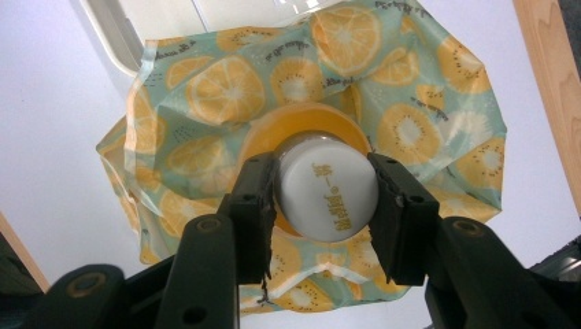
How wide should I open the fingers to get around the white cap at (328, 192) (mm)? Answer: 31 mm
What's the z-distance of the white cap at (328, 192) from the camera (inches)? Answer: 3.5 in
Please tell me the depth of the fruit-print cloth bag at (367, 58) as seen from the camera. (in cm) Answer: 20.9 cm
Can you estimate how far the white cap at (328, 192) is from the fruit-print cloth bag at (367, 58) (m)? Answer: 0.152 m
